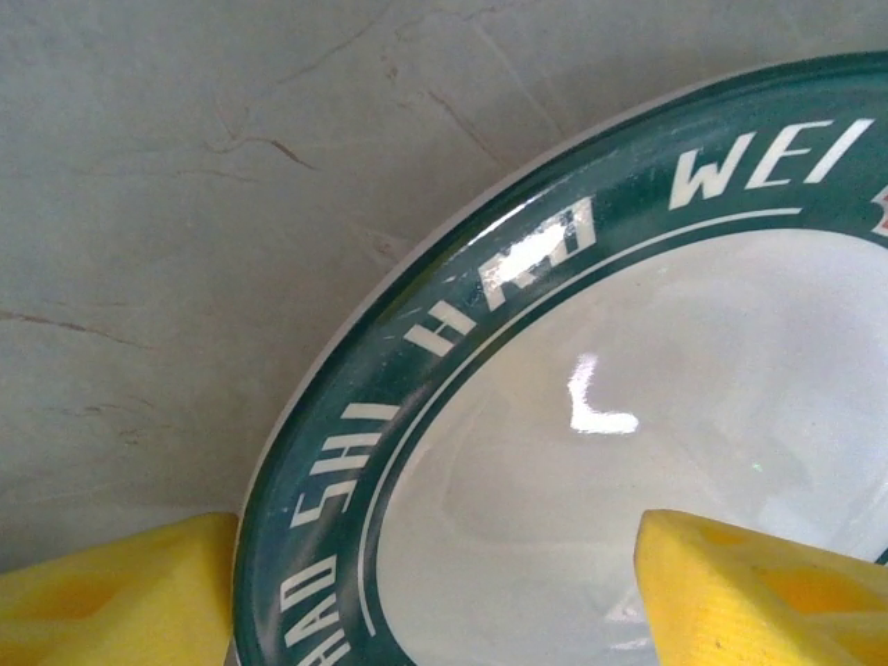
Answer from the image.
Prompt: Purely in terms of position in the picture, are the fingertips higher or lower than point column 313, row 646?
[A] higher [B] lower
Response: A

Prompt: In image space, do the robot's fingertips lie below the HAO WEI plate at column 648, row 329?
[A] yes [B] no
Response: A

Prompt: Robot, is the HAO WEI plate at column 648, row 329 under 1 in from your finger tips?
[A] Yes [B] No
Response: B

